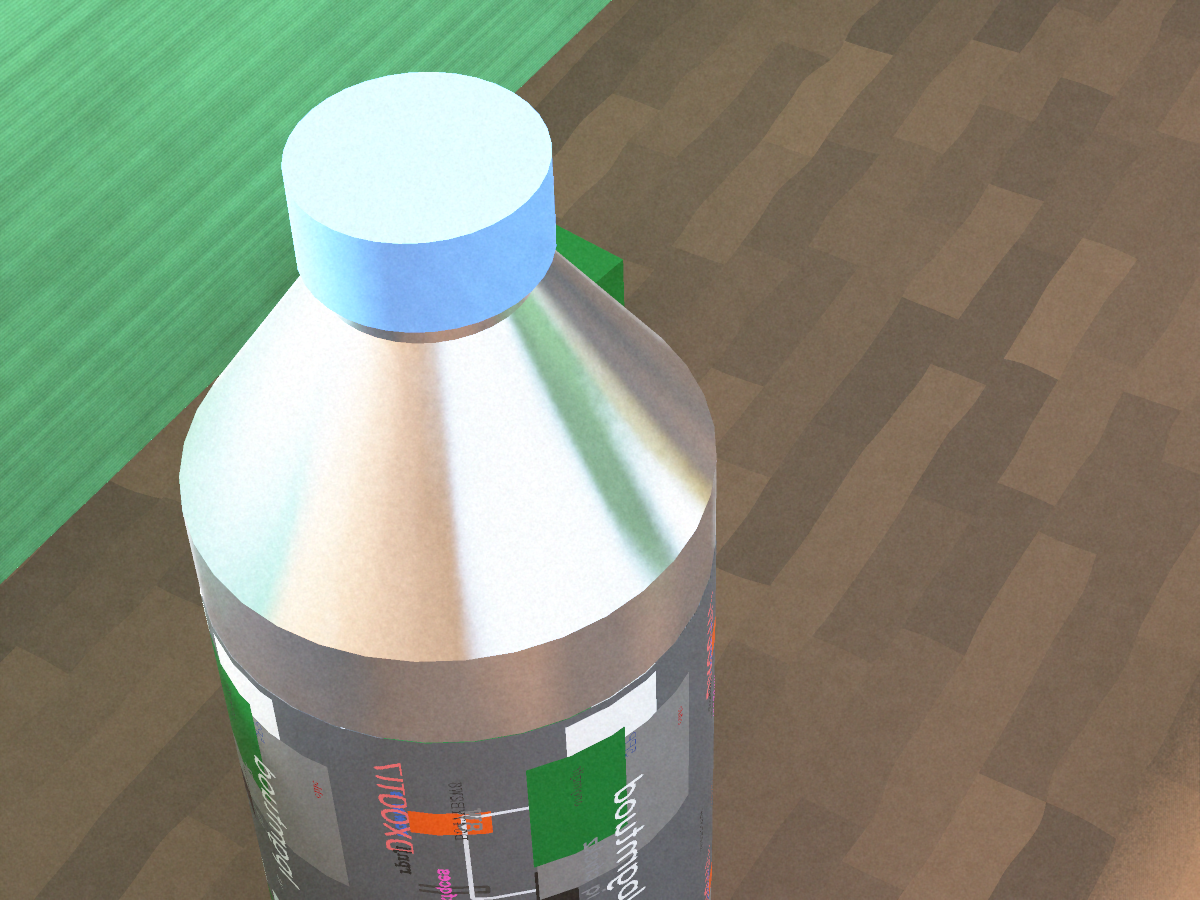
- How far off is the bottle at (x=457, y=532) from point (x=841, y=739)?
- about 14.6 cm
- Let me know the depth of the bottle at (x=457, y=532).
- about 26.7 cm
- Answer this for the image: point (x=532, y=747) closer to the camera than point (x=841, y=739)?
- yes
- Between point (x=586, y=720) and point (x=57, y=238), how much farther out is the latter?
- about 11.5 cm
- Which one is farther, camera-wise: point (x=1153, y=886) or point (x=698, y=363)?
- point (x=698, y=363)
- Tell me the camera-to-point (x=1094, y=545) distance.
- about 42.4 cm
